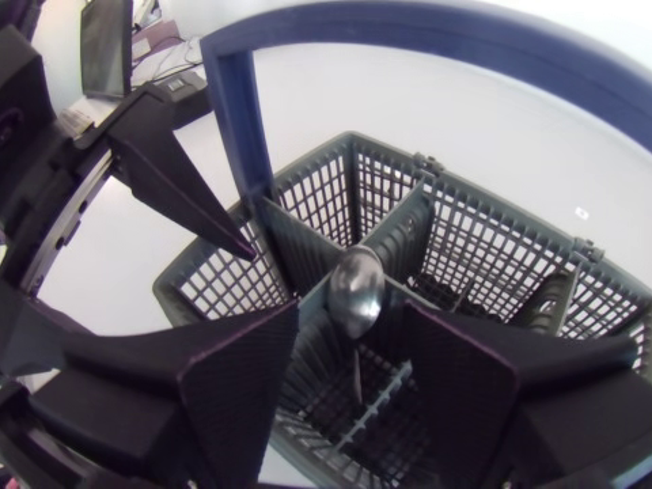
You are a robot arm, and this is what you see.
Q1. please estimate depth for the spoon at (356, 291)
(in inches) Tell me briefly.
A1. Roughly 4.8 inches from the viewpoint.

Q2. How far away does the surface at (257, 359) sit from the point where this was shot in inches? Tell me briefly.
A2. That's 3.0 inches.

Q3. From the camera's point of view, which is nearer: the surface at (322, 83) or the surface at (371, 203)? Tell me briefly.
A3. It's the surface at (371, 203).

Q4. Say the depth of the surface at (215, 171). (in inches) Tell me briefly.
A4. Its depth is about 14.8 inches.

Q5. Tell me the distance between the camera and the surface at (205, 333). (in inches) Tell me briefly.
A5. Depth: 2.6 inches.

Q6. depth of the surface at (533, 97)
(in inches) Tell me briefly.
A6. Its depth is about 17.3 inches.

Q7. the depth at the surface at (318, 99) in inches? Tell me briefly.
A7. 18.3 inches or so.

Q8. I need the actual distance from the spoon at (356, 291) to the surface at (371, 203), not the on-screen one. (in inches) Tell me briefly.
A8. Around 4.0 inches.

